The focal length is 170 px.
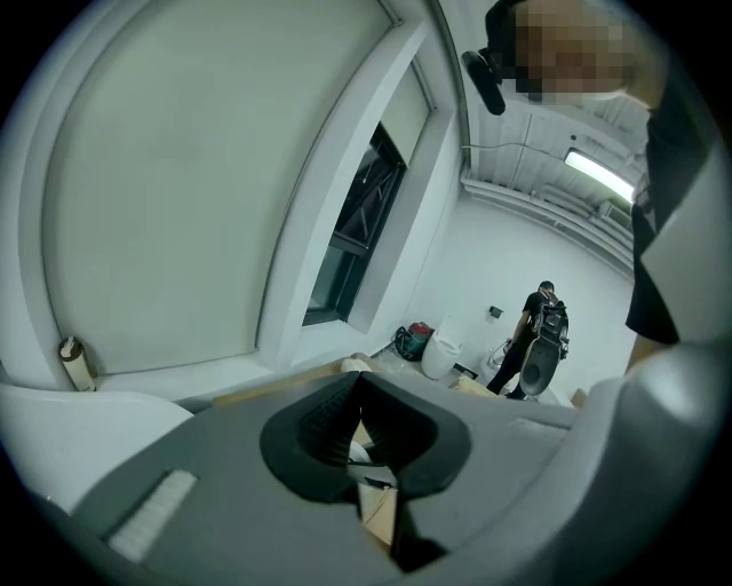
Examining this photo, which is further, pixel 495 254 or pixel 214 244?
pixel 495 254

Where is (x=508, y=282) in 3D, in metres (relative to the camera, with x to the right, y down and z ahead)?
(2.050, -0.118, 2.032)

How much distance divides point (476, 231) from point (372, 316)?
2081 mm

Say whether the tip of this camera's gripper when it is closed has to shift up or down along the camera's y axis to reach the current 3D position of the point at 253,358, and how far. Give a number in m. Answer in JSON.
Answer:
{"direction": "down", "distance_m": 0.265}

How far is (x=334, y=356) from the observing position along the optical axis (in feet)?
3.662

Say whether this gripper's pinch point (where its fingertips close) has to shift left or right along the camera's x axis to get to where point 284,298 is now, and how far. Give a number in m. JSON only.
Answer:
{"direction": "left", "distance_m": 0.316}

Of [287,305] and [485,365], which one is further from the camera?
[485,365]

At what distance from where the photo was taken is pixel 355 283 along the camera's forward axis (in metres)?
1.469

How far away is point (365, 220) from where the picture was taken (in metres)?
1.387

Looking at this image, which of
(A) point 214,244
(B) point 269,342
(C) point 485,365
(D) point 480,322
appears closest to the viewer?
(A) point 214,244

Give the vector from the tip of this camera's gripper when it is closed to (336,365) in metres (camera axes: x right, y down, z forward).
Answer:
(-0.132, 0.290, 0.635)

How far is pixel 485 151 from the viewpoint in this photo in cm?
154.1

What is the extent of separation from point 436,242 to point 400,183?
3.296ft

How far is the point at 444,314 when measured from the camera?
2.456m

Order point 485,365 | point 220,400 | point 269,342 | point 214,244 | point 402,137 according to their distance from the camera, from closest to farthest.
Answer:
point 220,400
point 214,244
point 269,342
point 402,137
point 485,365

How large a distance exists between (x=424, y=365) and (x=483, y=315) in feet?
3.703

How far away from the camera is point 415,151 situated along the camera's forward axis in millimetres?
1188

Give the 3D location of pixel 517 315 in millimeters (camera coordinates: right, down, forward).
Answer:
(2190, 356, 1973)

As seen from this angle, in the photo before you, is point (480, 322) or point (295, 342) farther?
point (480, 322)

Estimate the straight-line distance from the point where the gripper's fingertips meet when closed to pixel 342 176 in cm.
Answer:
64.9

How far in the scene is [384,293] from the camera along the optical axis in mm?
1364

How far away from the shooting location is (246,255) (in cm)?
55.8

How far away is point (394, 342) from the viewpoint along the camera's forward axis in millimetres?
2440

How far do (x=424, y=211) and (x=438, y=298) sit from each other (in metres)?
1.535

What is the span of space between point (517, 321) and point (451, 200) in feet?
6.294

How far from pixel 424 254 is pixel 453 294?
38.29 inches

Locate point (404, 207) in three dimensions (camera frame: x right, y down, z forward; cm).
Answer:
(31.6, -65.2, 126.3)
